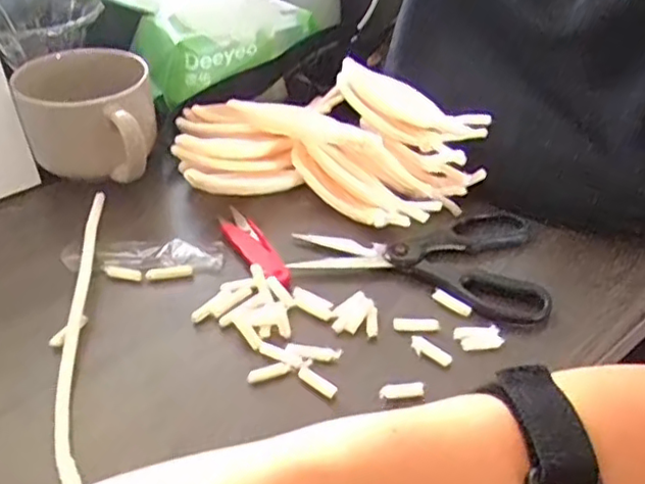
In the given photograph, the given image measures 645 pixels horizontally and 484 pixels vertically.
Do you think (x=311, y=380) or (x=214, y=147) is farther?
(x=214, y=147)

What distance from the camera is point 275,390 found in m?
0.40

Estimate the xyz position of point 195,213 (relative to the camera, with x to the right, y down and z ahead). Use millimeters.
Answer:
(-112, -25, 583)

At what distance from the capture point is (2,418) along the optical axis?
0.40 m

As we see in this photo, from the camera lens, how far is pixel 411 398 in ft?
1.28

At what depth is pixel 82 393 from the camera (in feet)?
1.28

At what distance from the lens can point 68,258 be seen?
482 millimetres

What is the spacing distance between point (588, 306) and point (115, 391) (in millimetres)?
324

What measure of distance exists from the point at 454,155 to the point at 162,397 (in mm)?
287

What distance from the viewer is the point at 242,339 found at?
42.8 centimetres

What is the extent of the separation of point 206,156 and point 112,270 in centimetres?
13.0

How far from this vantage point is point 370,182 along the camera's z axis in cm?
54.3

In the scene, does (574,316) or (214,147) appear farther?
(214,147)

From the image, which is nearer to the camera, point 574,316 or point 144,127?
point 574,316

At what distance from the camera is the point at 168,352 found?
0.42 m

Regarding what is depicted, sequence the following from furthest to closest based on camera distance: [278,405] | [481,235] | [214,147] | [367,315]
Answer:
[214,147] > [481,235] > [367,315] > [278,405]

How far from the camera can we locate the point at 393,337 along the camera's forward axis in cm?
43.3

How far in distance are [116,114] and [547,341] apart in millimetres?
364

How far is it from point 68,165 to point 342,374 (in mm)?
311

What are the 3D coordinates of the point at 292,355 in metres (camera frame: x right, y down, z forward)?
(-0.019, 0.071, 0.412)

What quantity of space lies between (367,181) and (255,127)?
4.50 inches

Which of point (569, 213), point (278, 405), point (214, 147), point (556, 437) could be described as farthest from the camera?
point (569, 213)

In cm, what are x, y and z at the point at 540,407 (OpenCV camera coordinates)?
(7.8, 5.9, 23.6)
